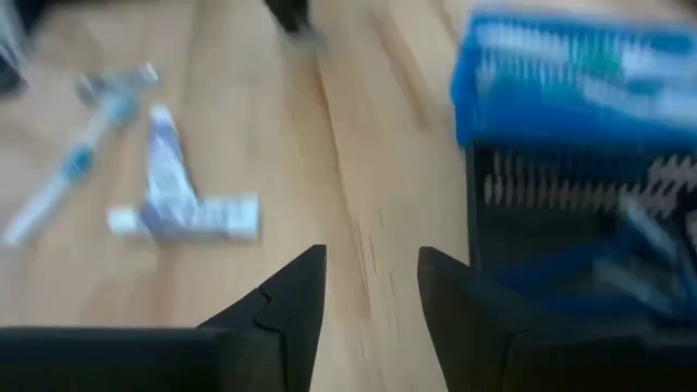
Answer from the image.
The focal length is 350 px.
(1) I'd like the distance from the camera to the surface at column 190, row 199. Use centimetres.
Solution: around 25.8 cm
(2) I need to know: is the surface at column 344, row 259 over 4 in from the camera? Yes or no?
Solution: yes
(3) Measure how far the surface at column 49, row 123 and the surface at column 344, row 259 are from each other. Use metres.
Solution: around 0.320 m
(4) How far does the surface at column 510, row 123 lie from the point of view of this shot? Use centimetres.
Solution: around 23.3 cm
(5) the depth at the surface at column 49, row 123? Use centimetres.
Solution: around 33.5 cm
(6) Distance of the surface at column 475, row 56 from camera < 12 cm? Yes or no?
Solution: no
